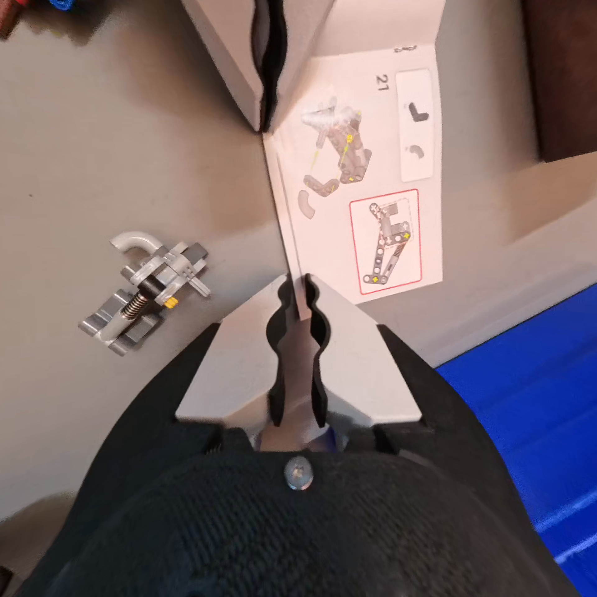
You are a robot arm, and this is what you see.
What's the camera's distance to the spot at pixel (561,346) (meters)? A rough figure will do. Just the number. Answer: 0.16
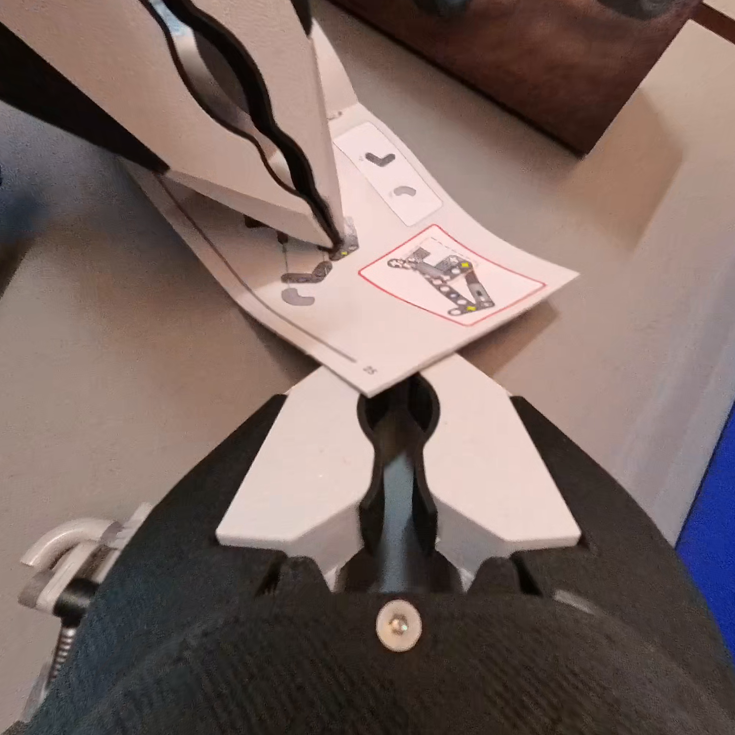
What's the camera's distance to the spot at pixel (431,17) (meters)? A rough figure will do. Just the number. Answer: 0.17
